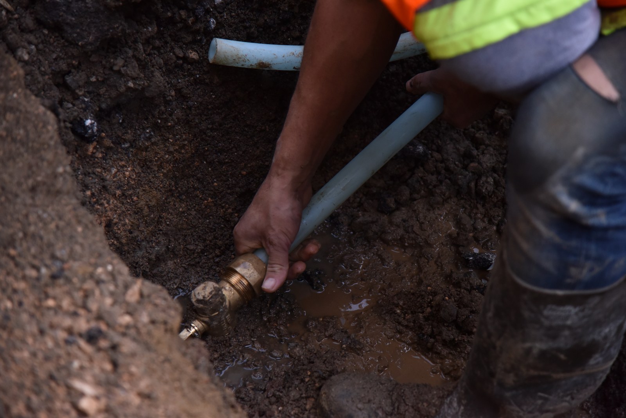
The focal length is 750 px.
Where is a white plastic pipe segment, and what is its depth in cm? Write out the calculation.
Location: (285, 53)
Opposite edges: (208, 56), (424, 49)
Apparent size = sqrt((424 - 208)^2 + (56 - 49)^2) = 216 px
Physical size: about 31.6 cm
Distance = focal length * physical size / apparent size = 750 * 31.6 / 216 = 109.7 cm
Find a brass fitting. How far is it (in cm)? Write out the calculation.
Location: (226, 296)
Opposite edges: (186, 339), (259, 259)
Apparent size = sqrt((259 - 186)^2 + (339 - 259)^2) = 108 px
Physical size: about 14.4 cm
Distance = focal length * physical size / apparent size = 750 * 14.4 / 108 = 100.0 cm
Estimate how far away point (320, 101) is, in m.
0.99
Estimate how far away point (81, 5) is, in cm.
96.5
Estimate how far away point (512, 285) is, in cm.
76.4
